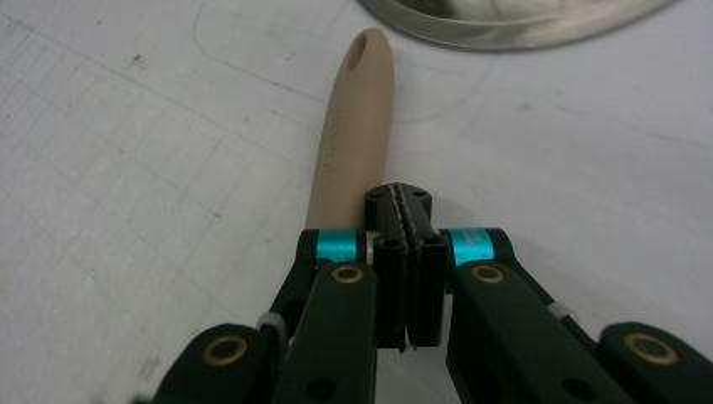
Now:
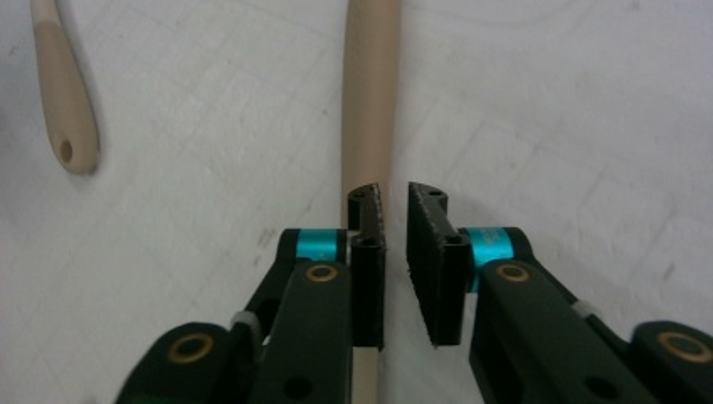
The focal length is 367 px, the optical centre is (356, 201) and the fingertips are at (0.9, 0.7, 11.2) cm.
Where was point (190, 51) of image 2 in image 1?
[81, 137]
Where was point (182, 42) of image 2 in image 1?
[73, 127]
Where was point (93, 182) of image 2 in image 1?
out of view
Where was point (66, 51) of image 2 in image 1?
out of view
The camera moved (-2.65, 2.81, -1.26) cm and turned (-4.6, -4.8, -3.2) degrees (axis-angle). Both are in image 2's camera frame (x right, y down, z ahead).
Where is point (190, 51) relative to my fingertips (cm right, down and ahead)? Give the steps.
In image 1: (81, 137)
Lens distortion: small
Without the rotation = (81, 137) rotated by (4.6, 4.8, 3.2) degrees = (126, 97)
Parallax in x = 126 - 190 = -64 px
Pixels from centre = 126 - 356 = -230 px
Depth = (focal length * move right - pixels from centre * move ahead) / parallax = (367 * (-2.65) - (-230) * (-1.26)) / (-64) = (-972.55 - 289.8) / (-64) = -1262.35 / (-64) = 19.7 cm
Right of the camera = (x - centre x) * depth / focal length = (190 - 356) * 19.7 / 367 = -8.9 cm
Down from the camera = (y - centre y) * depth / focal length = (51 - 201) * 19.7 / 367 = -8.1 cm
Offset = (right, down, depth) - fingertips = (-8.9, -8.1, 19.7) - (0.9, 0.7, 11.2) = (-9.8, -8.8, 8.5) cm
Would closing now pinch that exact spot? no
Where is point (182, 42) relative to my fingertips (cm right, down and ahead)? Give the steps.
In image 1: (73, 127)
Lens distortion: small
Without the rotation = (73, 127) rotated by (4.6, 4.8, 3.2) degrees = (119, 87)
Parallax in x = 119 - 182 = -63 px
Pixels from centre = 119 - 356 = -237 px
Depth = (focal length * move right - pixels from centre * move ahead) / parallax = (367 * (-2.65) - (-237) * (-1.26)) / (-63) = (-972.55 - 298.62) / (-63) = -1271.17 / (-63) = 20.2 cm
Right of the camera = (x - centre x) * depth / focal length = (182 - 356) * 20.2 / 367 = -9.6 cm
Down from the camera = (y - centre y) * depth / focal length = (42 - 201) * 20.2 / 367 = -8.8 cm
Offset = (right, down, depth) - fingertips = (-9.6, -8.8, 20.2) - (0.9, 0.7, 11.2) = (-10.5, -9.5, 9.0) cm
Would closing now pinch that exact spot? no
